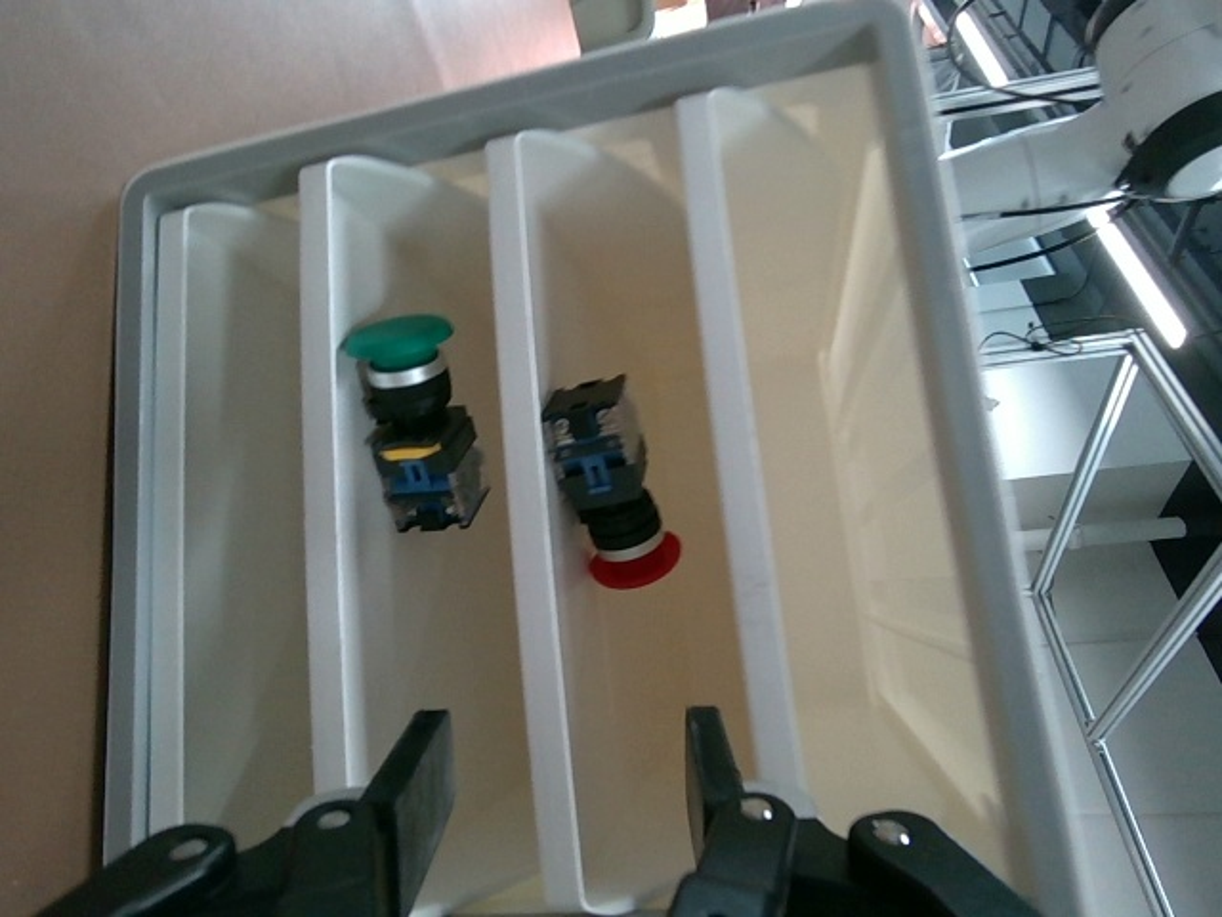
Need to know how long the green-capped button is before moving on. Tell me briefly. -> About 3.6 cm, I think.
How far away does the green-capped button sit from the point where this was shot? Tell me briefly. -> 25.8 cm from the camera.
